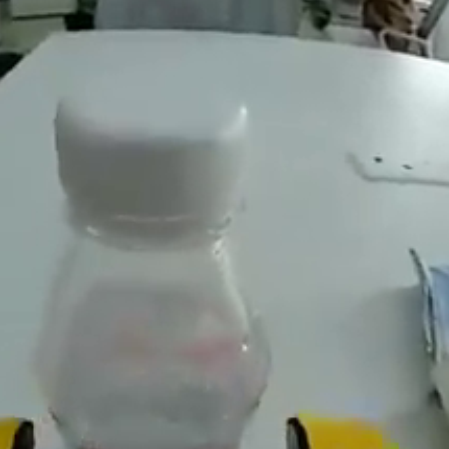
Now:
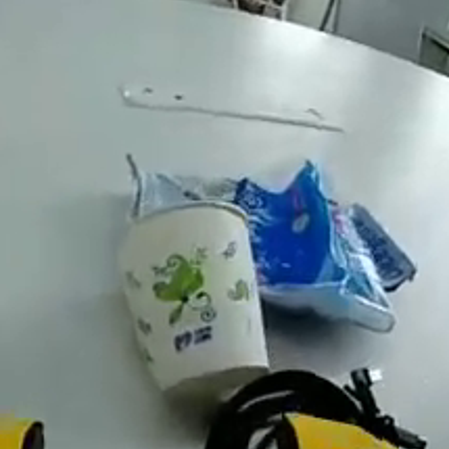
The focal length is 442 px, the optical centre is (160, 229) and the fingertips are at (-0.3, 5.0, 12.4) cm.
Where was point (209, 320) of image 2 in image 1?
out of view
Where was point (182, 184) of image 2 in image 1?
out of view
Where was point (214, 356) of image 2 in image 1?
out of view
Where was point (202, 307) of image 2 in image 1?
out of view
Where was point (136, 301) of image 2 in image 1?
out of view
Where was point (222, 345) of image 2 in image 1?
out of view
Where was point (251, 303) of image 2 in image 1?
out of view
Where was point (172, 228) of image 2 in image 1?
out of view
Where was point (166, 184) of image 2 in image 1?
[442, 278]
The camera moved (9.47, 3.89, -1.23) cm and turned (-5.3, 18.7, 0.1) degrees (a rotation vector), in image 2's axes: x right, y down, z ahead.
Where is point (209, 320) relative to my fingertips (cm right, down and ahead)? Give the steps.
Same point in image 1: out of view, so can't triangulate
Estimated depth ≈ 18.3 cm
Right of the camera = (x − centre x) × depth ÷ focal length = (209 − 160) × 18.3 ÷ 442 = 2.0 cm
Down from the camera = (y − centre y) × depth ÷ focal length = (320 − 229) × 18.3 ÷ 442 = 3.8 cm
From the fingertips = (right, down, depth) − fingertips = (2.0, 3.8, 18.3) − (-0.3, 5.0, 12.4) = (2.3, -1.2, 5.9) cm
If I closed now, would that point be between the fingertips? no
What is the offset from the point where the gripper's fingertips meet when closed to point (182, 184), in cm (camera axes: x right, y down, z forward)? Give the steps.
Same point in image 1: out of view, so can't triangulate
Estimated depth ≈ 33.1 cm
Right of the camera = (x − centre x) × depth ÷ focal length = (182 − 160) × 33.1 ÷ 442 = 1.6 cm
Down from the camera = (y − centre y) × depth ÷ focal length = (184 − 229) × 33.1 ÷ 442 = -3.4 cm
From the fingertips = (right, down, depth) − fingertips = (1.6, -3.4, 33.1) − (-0.3, 5.0, 12.4) = (1.9, -8.4, 20.7) cm
If I closed now, would that point be between the fingertips? no
